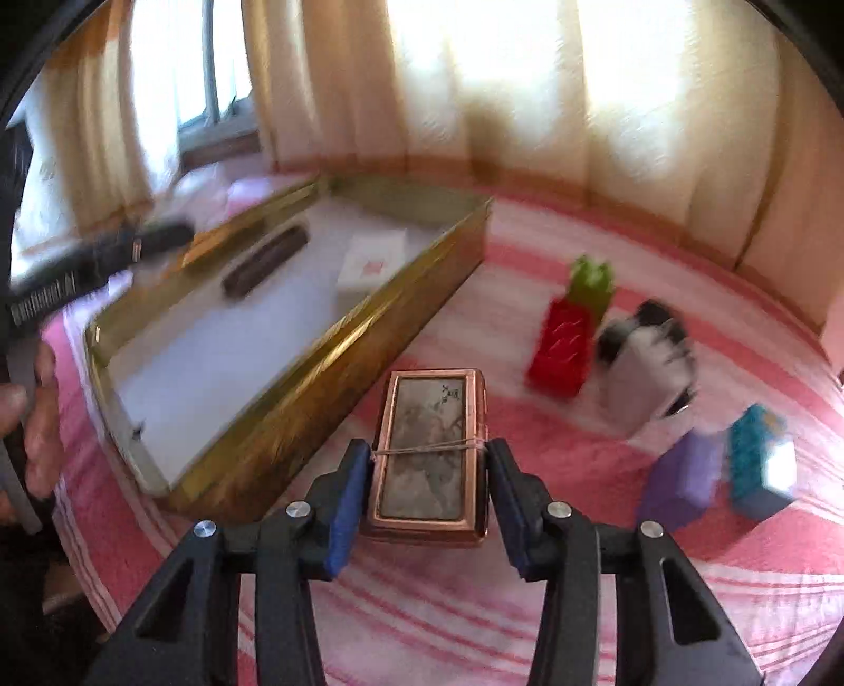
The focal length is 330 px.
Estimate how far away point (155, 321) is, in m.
0.197
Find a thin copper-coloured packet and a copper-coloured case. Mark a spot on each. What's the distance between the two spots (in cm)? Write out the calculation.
Thin copper-coloured packet: pixel (429, 494), depth ≈ 10.1 cm
Copper-coloured case: pixel (464, 532), depth ≈ 9.1 cm
Gap in the image plane ≈ 1.5 cm
Depth gap = 10.1 - 9.1 = 1.0 cm
Distance = √(gap in the image plane² + depth gap²) = √(1.5² + 1.0²) = 1.8 cm
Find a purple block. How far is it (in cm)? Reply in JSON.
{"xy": [681, 484], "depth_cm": 9.0}
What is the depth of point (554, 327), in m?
0.172
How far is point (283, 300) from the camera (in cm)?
21.2
